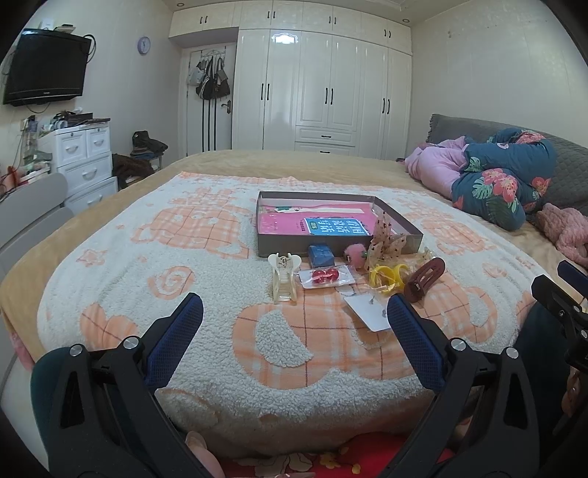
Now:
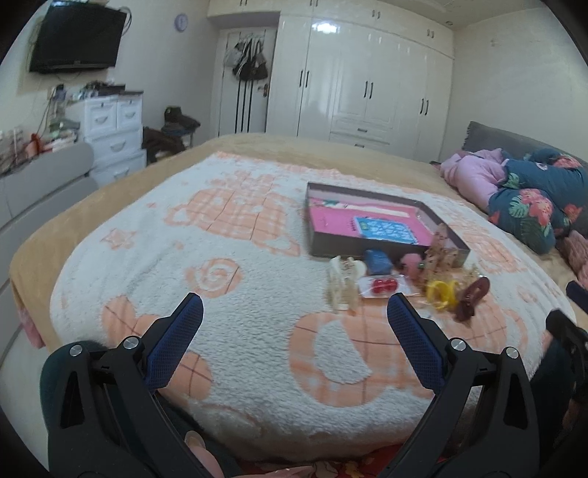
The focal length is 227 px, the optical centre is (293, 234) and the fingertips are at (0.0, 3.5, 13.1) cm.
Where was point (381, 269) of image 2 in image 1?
[324, 261]
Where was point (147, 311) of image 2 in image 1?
[115, 314]
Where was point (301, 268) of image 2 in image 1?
[247, 268]
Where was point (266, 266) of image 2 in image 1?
[216, 268]
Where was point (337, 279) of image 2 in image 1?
[274, 273]
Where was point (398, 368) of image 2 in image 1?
[340, 351]
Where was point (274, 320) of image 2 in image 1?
[219, 313]
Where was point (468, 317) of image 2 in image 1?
[419, 298]
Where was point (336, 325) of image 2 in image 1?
[276, 314]
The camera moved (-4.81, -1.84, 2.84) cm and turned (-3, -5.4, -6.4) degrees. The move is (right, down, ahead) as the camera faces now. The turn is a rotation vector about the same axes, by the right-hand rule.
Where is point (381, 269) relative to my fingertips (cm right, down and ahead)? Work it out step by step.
Same point in image 1: (324, 261)
Lens distortion: too large to triangulate
Depth by eye ≈ 28.1 cm
Right of the camera ≈ 11.6 cm
Down from the camera ≈ 4.6 cm
From the fingertips = (right, down, depth) - fingertips = (11.6, 4.6, 28.1) - (0.0, 3.5, 13.1) = (11.6, 1.1, 15.0) cm
Would closing now pinch that exact spot? no
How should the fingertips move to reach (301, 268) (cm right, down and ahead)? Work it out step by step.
Same point in image 1: (247, 268)
Lens distortion: small
With the camera's turn undone = (247, 268) rotated by (3, 5.4, 6.4) degrees = (266, 251)
Shift in x = 266 - 301 = -35 px
Pixels from centre = 266 - 293 = -27 px
Depth = (focal length · move right - pixels from centre · move ahead) / shift = (227 · (-4.81) - (-27) · 2.84) / (-35) = (-1091.87 - (-76.68)) / (-35) = -1015.19 / (-35) = 29.0 cm
Right of the camera ≈ 1.0 cm
Down from the camera ≈ 4.5 cm
From the fingertips = (right, down, depth) - fingertips = (1.0, 4.5, 29.0) - (0.0, 3.5, 13.1) = (1.0, 1.0, 15.9) cm
Would closing now pinch that exact spot? no
